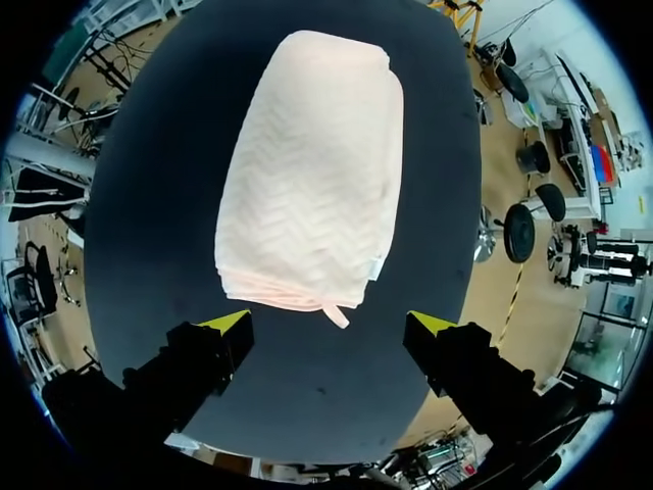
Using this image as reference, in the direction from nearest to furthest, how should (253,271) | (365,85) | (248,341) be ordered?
1. (248,341)
2. (253,271)
3. (365,85)

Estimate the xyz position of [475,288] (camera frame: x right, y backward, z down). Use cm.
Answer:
(91.9, -112.1, 29.5)

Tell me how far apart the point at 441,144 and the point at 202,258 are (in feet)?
1.225

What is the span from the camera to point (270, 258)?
21.5 centimetres

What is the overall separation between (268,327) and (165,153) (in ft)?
0.938

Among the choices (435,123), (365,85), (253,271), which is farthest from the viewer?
(435,123)

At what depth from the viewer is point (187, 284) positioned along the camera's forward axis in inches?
9.18

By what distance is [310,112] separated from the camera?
219 millimetres

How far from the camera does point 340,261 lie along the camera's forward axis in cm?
22.8

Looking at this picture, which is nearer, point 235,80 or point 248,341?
point 248,341

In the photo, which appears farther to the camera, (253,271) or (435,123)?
(435,123)

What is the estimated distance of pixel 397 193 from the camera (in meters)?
0.261

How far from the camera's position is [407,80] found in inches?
10.44

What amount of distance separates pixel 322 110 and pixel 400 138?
0.112 m

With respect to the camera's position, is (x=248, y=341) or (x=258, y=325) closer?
(x=248, y=341)

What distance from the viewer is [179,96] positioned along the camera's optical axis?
22.0 cm

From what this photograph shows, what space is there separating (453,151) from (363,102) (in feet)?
0.525

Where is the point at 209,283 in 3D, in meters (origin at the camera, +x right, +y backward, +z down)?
(-0.154, -0.238, 0.052)

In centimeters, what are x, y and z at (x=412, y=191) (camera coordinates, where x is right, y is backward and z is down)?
(10.9, -26.9, -6.8)

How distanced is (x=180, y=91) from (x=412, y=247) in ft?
1.442

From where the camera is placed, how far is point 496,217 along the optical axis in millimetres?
1133

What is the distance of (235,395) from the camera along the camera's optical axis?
9.55 inches

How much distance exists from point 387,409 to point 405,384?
2.41 inches
